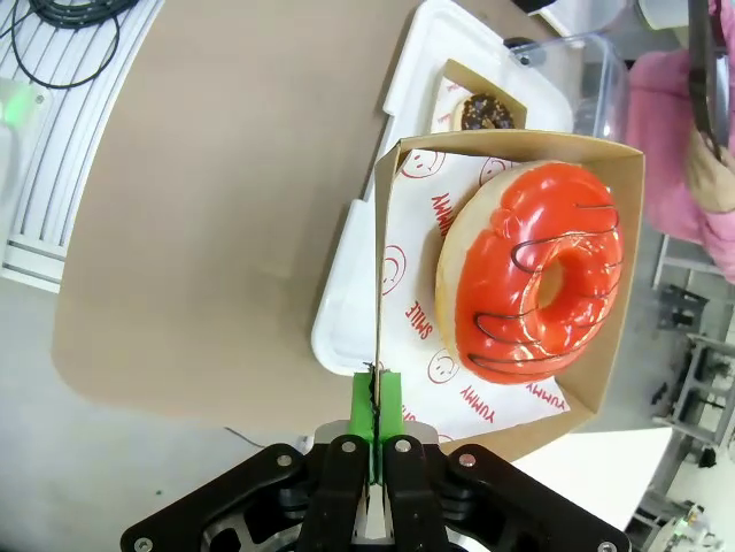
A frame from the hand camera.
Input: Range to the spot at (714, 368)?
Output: It's roughly 3656 mm from the lens.
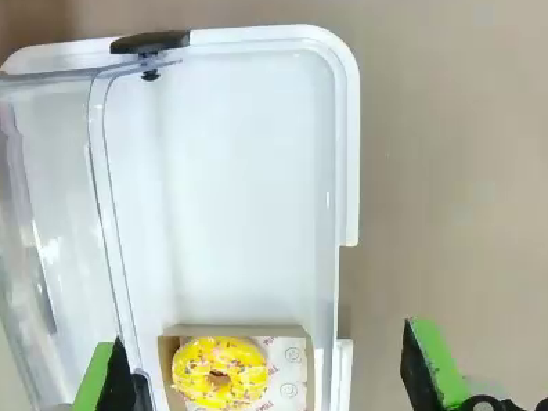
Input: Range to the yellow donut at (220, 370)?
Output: It's roughly 451 mm from the lens.
